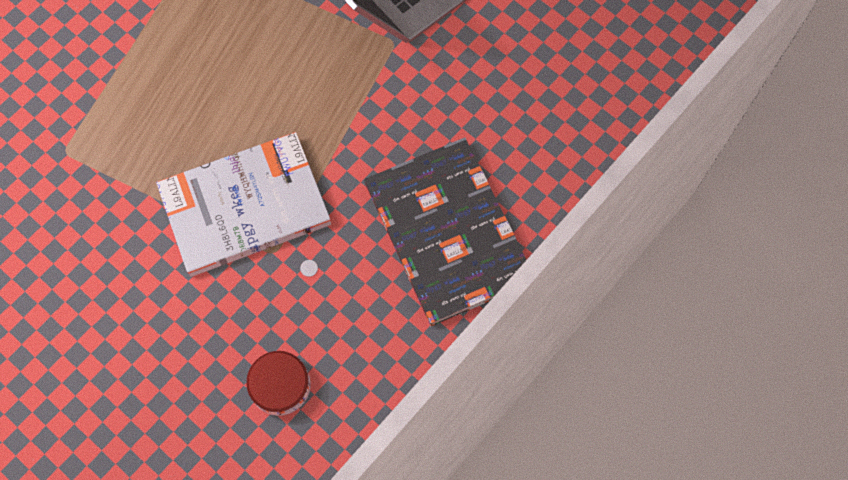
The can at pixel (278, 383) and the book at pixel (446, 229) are 0.32 m apart.
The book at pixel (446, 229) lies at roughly 1.57 m from the camera.
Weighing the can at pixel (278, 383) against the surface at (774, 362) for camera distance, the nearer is the can at pixel (278, 383).
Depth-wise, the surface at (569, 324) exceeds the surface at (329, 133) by 0.42 m.
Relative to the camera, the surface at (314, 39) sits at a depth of 1.70 m.
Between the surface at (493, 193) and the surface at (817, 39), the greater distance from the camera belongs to the surface at (817, 39).
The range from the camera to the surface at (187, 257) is 1.56 m.
